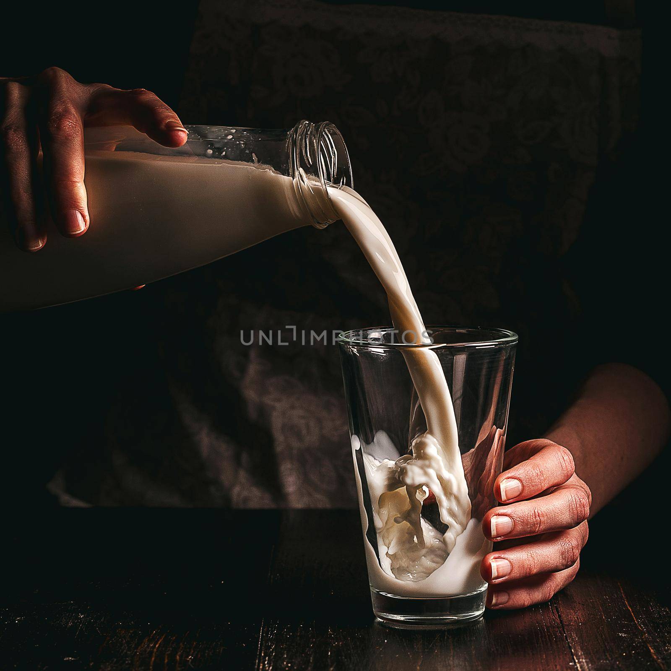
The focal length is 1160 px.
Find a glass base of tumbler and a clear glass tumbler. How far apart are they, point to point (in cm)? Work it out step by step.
Glass base of tumbler: pixel (428, 610), depth ≈ 54.7 cm
Clear glass tumbler: pixel (386, 465), depth ≈ 54.2 cm
Difference across the image ≈ 7.2 cm
Depth difference = 54.7 - 54.2 = 0.5 cm
Total distance = √(difference across the image² + depth difference²) = √(7.2² + 0.5²) = 7.2 cm
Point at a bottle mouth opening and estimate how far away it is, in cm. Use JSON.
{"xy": [318, 167], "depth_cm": 57.5}
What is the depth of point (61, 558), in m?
0.655
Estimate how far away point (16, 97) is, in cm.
54.4
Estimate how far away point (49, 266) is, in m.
0.580
